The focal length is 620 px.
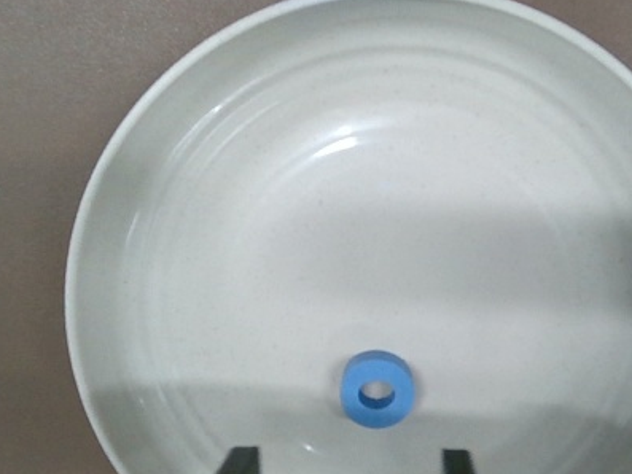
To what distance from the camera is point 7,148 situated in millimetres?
214

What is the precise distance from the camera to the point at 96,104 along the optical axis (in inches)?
8.18

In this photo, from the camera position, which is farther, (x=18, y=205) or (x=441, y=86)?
(x=18, y=205)

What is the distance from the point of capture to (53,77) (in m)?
0.21

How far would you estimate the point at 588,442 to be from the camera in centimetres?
19.7

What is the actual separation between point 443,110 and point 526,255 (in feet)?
0.18

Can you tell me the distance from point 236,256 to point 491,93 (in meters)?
0.10

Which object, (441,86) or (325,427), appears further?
(325,427)

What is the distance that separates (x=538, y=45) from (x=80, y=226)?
5.51 inches

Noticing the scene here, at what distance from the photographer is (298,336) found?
20.8 cm

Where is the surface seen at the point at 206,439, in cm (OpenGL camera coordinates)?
(-3.7, -7.0, -21.5)

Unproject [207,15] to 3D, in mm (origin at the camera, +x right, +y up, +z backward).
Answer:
(-33, 69, -198)

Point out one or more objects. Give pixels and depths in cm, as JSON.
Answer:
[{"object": "beige plate", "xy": [518, 163], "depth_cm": 18.8}]

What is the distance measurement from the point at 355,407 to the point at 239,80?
0.11 metres

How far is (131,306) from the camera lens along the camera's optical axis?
0.20 m

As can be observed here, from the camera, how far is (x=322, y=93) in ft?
0.62

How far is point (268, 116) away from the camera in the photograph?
0.19 m
